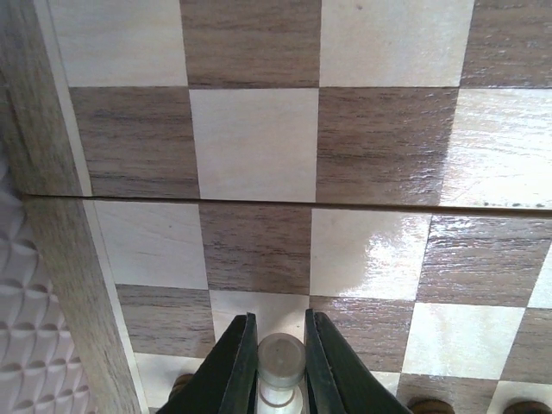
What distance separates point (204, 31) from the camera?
About 74 mm from the camera.

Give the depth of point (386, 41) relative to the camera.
72 mm or so.

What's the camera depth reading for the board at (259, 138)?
About 83 mm from the camera.

